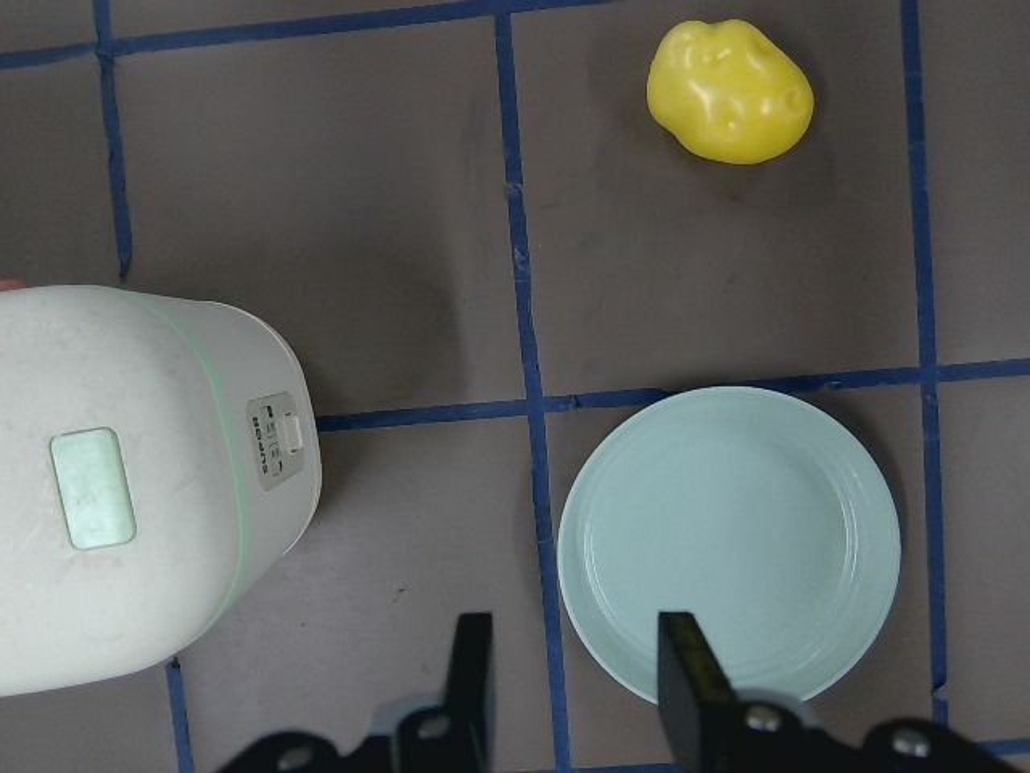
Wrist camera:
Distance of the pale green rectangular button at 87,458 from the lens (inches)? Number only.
11.0

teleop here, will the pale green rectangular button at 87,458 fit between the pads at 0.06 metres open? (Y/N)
Y

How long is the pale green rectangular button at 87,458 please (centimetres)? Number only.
4.4

